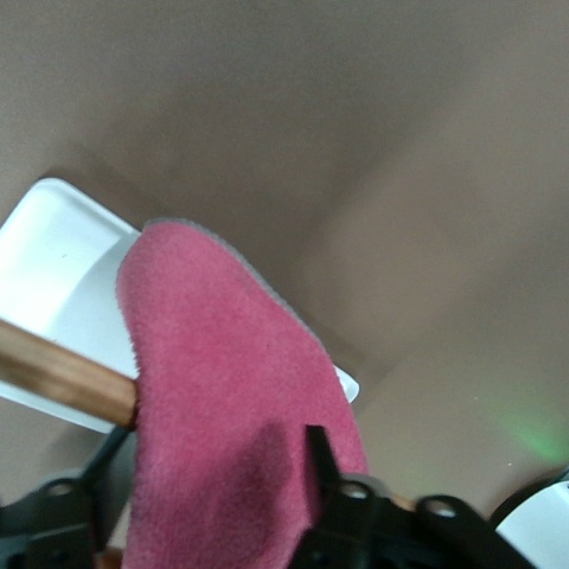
In this picture, the white tray seen at (x=44, y=275) is positioned, with respect to the magenta-pink cloth seen at (x=236, y=376), to the left.
The magenta-pink cloth seen at (x=236, y=376) is the target; the vertical direction the white tray seen at (x=44, y=275) needs to travel in the image is down.
